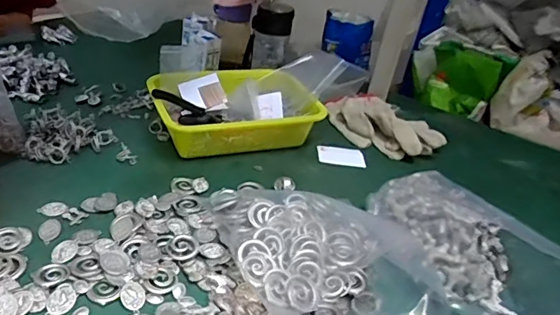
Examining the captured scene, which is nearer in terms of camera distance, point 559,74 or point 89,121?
point 89,121

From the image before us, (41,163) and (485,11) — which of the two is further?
(485,11)

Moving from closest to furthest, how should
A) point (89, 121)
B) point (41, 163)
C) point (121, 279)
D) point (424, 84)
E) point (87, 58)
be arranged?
1. point (121, 279)
2. point (41, 163)
3. point (89, 121)
4. point (87, 58)
5. point (424, 84)

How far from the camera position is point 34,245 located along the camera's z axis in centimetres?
51.8

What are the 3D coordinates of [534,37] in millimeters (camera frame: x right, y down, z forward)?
(952, -457, 1938)

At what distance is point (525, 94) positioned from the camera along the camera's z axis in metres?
1.621

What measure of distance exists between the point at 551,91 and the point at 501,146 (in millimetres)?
916

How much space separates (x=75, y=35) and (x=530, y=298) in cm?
99.8

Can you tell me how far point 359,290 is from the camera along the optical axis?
1.747 ft

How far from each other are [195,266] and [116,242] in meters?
0.102

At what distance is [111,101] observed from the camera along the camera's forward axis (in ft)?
2.742

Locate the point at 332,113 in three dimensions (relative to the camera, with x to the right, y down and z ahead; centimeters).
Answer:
(9.6, -8.3, 91.7)

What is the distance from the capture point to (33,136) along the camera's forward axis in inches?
26.48

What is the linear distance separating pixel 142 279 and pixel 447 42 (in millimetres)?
1686

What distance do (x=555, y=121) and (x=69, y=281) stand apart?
1.695 meters

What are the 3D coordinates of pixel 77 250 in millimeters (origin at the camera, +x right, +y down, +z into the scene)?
(-233, 107, 523)

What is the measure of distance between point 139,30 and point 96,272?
2.304ft

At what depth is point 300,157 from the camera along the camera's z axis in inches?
30.77

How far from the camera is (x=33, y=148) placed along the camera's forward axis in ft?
2.148

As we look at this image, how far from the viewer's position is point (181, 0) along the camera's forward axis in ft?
4.117

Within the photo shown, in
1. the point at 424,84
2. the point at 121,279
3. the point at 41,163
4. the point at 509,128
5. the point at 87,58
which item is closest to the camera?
the point at 121,279

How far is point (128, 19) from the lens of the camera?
106.9cm

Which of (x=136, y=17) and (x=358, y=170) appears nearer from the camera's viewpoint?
(x=358, y=170)
